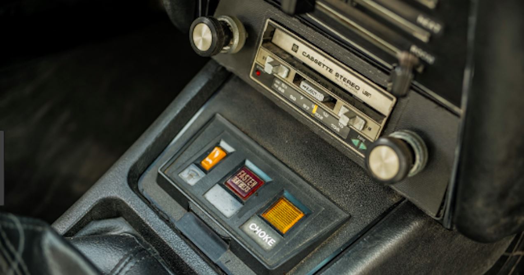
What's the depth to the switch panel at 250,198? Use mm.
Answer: 651
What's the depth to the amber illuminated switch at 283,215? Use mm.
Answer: 640
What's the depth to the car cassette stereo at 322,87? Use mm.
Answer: 633
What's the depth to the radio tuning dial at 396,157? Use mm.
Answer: 572
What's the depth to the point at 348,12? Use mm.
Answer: 577
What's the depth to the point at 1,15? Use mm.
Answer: 773
